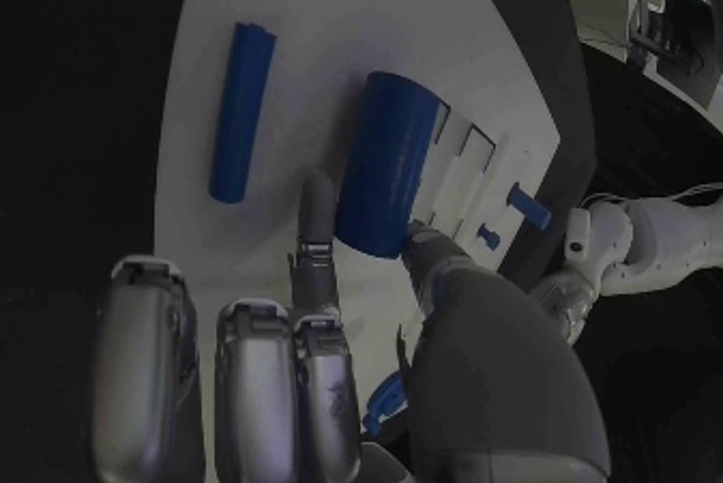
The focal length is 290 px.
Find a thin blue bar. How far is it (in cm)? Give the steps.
Pixel: (243, 112)
Opposite edges: (221, 202), (257, 26)
Size in the image = sqrt((257 - 221)**2 + (202 - 26)**2) = 180 px
Actual size ~ 5.2 cm
Distance = focal length * actual size / size in the image = 290 * 5.2 / 180 = 8.4 cm
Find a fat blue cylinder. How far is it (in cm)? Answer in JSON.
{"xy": [387, 157], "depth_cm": 10.8}
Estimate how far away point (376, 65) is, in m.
0.12
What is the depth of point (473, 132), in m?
0.16
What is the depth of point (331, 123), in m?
0.12
